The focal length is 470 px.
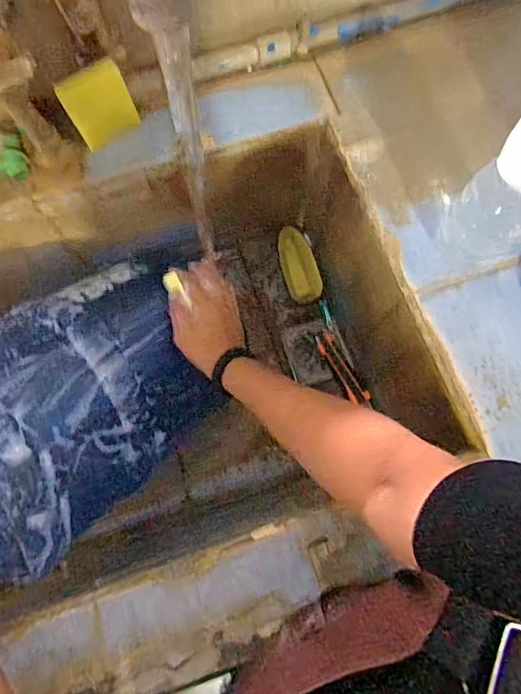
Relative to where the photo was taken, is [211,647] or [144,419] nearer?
[211,647]

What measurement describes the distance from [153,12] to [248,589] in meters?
0.459

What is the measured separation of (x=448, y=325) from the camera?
20.07 inches

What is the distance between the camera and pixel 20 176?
52.7 cm

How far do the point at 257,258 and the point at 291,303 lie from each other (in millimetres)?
98

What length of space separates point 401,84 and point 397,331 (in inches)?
12.46

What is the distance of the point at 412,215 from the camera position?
539 millimetres

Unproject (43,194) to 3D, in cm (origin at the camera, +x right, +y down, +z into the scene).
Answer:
(-26.7, -18.8, 53.8)

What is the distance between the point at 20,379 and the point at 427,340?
41.2 cm

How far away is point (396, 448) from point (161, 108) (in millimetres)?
471

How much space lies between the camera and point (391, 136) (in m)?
0.554

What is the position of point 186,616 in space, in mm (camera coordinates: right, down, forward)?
(-68, 236, 453)

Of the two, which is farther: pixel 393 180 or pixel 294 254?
pixel 294 254

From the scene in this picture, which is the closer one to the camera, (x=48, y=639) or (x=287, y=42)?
(x=48, y=639)

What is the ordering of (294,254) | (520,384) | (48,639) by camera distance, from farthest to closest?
(294,254) → (520,384) → (48,639)

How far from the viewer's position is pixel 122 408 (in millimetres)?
478

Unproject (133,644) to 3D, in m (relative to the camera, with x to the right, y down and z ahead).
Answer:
(-0.112, 0.255, 0.445)

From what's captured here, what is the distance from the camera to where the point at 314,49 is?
0.570 metres

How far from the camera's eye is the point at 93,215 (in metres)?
0.609

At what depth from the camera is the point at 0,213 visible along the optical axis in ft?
1.789

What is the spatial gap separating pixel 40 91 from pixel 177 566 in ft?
1.716

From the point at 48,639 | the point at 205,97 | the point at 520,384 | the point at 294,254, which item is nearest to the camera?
the point at 48,639

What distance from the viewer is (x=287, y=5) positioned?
0.523 meters
